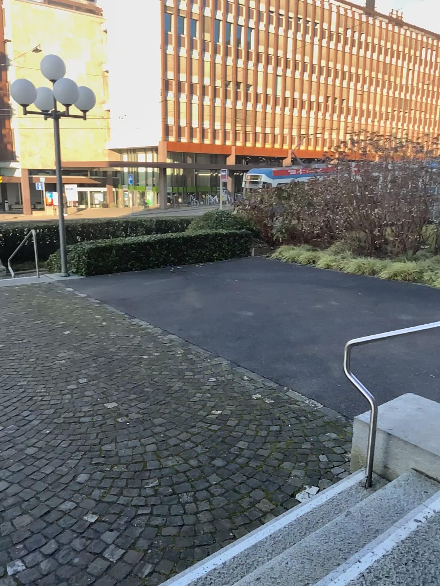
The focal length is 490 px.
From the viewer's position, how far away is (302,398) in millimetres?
4465

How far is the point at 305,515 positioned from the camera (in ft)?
8.96

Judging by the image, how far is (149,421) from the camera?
13.2 ft

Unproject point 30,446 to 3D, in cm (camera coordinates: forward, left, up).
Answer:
(359, 139, -118)

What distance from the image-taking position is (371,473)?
3.06m

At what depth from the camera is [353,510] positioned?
2.62 metres

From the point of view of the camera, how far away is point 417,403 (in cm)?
336

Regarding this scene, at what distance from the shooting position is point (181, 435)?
3.82 meters

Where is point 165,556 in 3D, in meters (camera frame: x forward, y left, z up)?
(2.58, 0.29, -1.43)

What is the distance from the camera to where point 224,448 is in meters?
3.63

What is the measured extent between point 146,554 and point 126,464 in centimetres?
87

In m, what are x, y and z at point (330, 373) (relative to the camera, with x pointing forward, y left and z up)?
(4.95, -1.12, -0.88)

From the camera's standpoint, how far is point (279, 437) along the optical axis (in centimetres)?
379

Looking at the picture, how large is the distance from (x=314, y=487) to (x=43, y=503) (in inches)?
66.2

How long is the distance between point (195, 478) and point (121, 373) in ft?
6.24

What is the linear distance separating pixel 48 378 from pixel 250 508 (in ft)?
8.55
